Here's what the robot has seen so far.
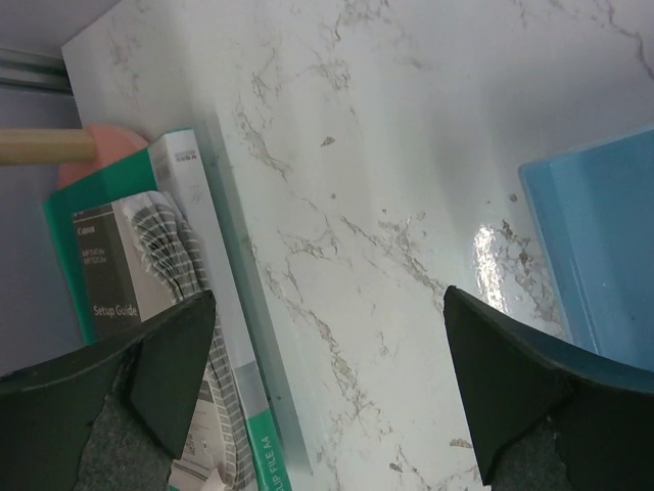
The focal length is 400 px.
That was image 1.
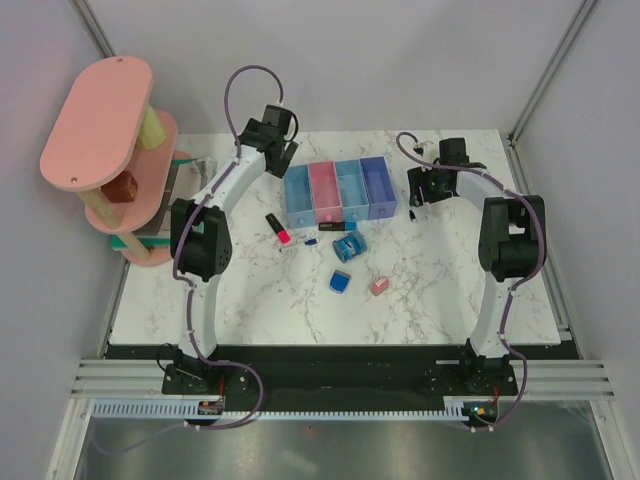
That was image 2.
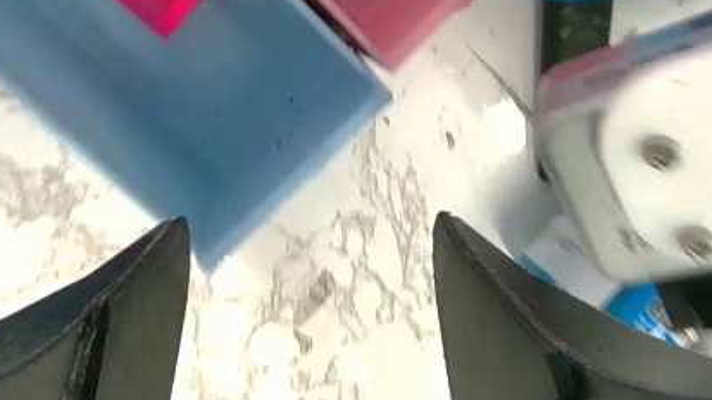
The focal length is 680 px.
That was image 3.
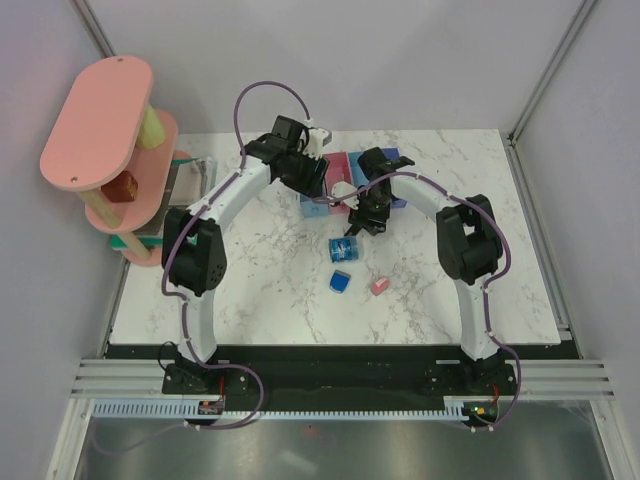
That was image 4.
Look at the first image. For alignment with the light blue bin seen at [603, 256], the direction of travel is right.
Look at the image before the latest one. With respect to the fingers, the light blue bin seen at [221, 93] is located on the left.
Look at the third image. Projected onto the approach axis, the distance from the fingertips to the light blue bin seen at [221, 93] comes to 10 centimeters.
